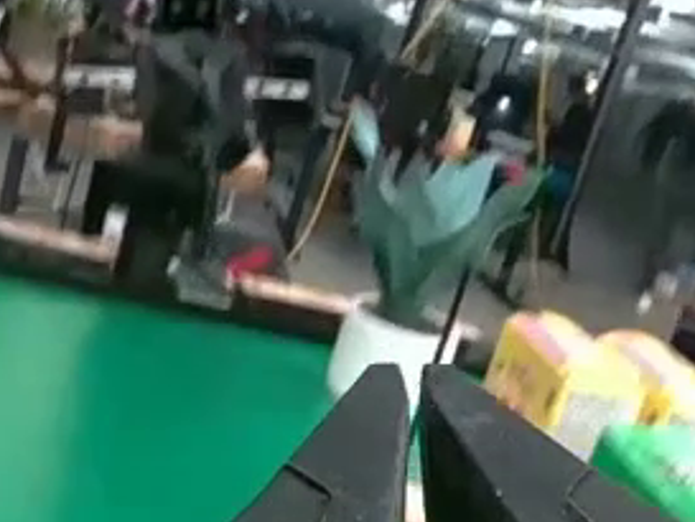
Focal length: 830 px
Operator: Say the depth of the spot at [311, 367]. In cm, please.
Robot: About 73.8 centimeters from the camera.
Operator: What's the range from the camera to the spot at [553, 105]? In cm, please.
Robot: It's about 475.0 centimeters away.
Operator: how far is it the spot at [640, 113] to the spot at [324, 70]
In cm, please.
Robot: I'd say 459.6 centimeters.
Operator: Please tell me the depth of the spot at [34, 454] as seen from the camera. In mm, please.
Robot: It's 467 millimeters away.
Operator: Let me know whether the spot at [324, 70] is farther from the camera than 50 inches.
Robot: no
